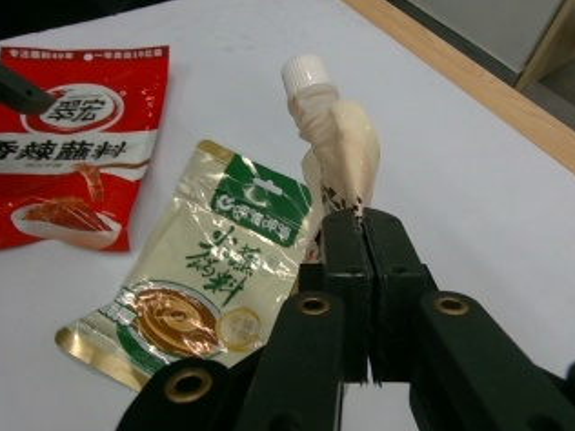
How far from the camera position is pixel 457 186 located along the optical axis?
342 millimetres

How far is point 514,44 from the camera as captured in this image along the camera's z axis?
1.312 m

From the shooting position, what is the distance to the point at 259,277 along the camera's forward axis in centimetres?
28.4

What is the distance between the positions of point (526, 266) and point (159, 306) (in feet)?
0.899

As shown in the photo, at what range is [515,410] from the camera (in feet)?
0.151

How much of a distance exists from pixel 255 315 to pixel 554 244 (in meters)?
0.251

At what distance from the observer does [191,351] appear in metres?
0.245

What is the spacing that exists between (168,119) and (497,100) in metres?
0.363

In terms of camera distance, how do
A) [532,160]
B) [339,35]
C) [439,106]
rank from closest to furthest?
[532,160] → [439,106] → [339,35]

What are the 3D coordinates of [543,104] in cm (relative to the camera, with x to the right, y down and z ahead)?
(92.7, -40.3, 134.8)

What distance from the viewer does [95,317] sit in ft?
0.833

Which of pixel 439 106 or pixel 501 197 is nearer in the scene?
pixel 501 197

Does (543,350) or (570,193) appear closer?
(543,350)

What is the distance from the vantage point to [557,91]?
1399mm

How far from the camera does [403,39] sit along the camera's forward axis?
1.637 ft

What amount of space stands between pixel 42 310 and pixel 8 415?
62 millimetres

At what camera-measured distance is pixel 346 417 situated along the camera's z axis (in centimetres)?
23.7

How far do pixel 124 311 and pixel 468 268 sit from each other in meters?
0.245

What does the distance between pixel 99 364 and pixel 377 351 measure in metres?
0.220

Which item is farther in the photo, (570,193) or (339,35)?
(339,35)

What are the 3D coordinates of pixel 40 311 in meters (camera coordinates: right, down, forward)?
(-0.160, 0.063, 0.271)

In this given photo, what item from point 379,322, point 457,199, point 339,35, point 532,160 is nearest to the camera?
point 379,322

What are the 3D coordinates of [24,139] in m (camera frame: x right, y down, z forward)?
(-0.220, -0.064, 0.352)
